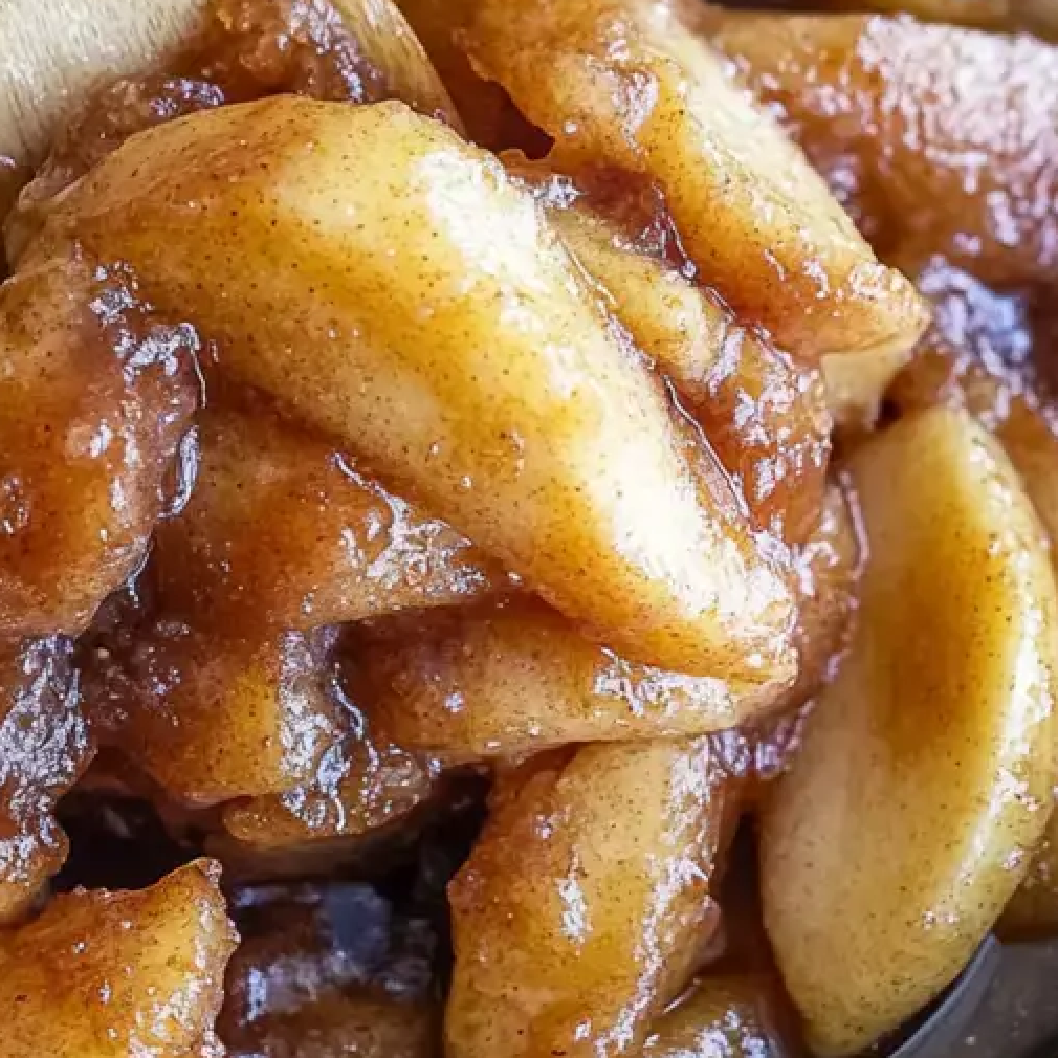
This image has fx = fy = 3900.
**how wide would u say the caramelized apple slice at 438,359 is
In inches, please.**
1.0 in

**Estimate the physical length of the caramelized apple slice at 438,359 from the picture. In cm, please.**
6.5 cm

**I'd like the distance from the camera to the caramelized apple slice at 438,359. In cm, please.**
31.0 cm

